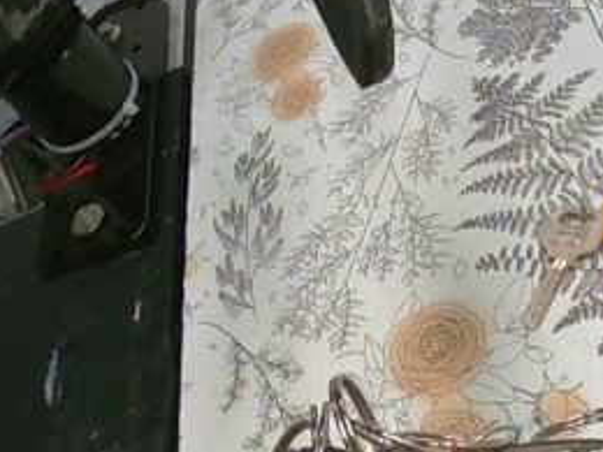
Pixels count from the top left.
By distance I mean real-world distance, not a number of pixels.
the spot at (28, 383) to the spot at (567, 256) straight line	0.258 m
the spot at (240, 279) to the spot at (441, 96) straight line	0.123 m
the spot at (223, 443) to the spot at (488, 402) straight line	0.109 m
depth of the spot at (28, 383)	0.435 m
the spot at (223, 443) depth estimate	0.359 m
